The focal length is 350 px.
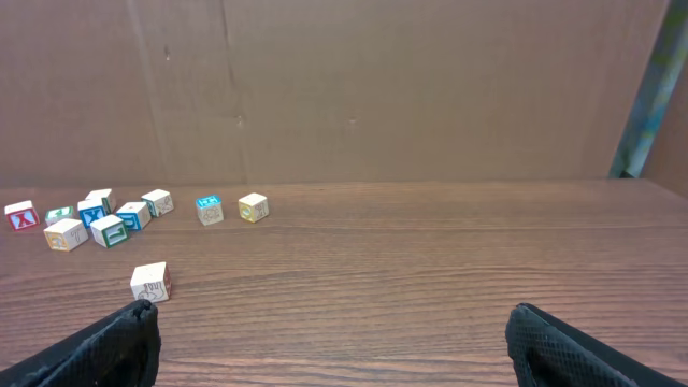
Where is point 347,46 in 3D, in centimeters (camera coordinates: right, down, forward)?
(1.1, -22.7, 54.5)

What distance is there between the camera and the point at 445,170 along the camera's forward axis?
2.076ft

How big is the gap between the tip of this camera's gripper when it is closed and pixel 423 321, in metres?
0.265

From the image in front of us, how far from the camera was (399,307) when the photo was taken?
0.348 meters

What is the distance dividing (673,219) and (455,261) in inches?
13.92

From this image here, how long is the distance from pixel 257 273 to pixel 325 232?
0.378 ft

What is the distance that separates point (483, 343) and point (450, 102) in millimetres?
399

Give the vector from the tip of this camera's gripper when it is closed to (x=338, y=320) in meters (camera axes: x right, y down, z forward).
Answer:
(-0.002, 0.089, 0.240)

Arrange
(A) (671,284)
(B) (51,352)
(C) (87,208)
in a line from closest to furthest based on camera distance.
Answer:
1. (B) (51,352)
2. (A) (671,284)
3. (C) (87,208)

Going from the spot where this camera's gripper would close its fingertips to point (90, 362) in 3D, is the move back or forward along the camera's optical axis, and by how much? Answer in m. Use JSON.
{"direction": "back", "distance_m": 0.027}

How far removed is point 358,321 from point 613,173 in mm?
595

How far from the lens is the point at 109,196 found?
53.4cm

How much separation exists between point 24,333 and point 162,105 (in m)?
0.382

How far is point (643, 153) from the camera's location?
2.037 ft

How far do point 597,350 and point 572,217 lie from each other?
530 mm

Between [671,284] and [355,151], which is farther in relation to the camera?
[355,151]

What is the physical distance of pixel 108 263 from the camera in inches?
16.66

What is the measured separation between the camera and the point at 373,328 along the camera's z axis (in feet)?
1.068

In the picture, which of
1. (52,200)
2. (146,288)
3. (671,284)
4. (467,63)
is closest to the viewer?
(146,288)

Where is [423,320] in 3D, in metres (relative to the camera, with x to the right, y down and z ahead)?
(0.078, 0.123, 0.333)

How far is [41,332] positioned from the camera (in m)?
0.328

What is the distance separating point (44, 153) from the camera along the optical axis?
633 mm

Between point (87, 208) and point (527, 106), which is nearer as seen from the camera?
point (87, 208)

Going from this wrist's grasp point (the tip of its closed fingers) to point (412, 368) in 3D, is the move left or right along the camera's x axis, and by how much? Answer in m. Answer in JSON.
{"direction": "right", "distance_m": 0.059}

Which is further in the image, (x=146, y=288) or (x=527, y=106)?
(x=527, y=106)

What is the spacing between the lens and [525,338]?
87 mm

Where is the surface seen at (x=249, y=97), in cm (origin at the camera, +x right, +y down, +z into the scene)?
(-15.1, -15.7, 57.9)
